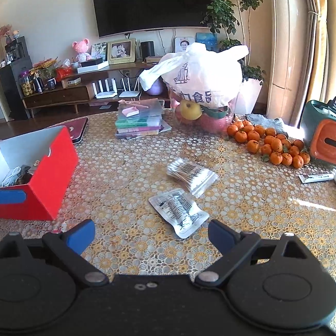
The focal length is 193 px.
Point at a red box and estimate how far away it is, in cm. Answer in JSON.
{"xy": [40, 176], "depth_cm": 32.3}
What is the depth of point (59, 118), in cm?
207.1
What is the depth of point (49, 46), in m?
1.789
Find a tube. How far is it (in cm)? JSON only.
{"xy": [315, 177], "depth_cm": 35.2}
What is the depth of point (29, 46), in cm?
182.0
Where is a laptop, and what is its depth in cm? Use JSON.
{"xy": [77, 129], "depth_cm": 61.2}
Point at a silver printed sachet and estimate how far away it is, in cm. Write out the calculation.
Location: (178, 211)
Edge pixels: (165, 221), (193, 197)
Span in the image = sqrt((193 - 165)^2 + (221 - 197)^2) = 37 px
Actual span: about 6.5 cm
Distance from the camera = focal length * actual span / span in the image = 193 * 6.5 / 37 = 33.9 cm
